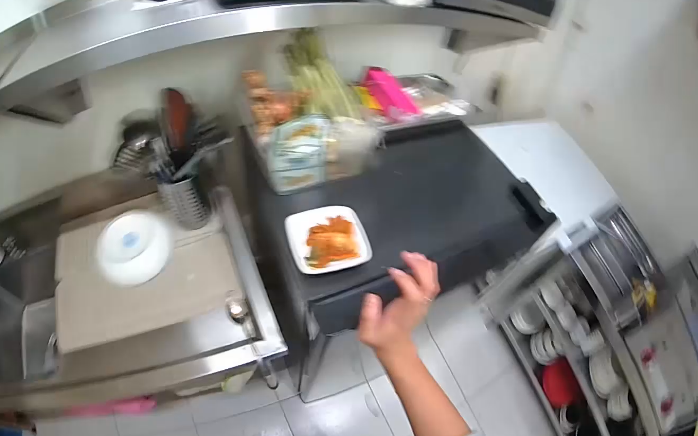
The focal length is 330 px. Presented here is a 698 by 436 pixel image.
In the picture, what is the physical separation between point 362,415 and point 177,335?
984 mm

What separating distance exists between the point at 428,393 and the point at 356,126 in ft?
1.352

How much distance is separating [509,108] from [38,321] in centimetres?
215.5

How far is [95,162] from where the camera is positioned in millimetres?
677

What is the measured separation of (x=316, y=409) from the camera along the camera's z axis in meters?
1.219

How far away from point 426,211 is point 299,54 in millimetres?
423

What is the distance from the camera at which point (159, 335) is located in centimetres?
64.5

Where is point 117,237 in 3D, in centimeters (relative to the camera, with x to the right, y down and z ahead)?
(-56.9, 5.1, 65.4)

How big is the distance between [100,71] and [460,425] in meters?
0.997

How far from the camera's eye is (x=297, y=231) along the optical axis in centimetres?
46.2

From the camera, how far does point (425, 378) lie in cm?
40.1

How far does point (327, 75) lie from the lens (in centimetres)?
53.2

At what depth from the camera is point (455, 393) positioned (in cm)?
141.5

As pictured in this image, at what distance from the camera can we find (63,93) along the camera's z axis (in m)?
0.476

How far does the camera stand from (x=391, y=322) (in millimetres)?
366

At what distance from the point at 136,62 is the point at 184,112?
201 millimetres

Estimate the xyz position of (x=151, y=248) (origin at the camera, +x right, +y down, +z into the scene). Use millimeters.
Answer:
(-466, 75, 666)

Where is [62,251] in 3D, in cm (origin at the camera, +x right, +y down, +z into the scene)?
(-76.2, 9.4, 61.6)
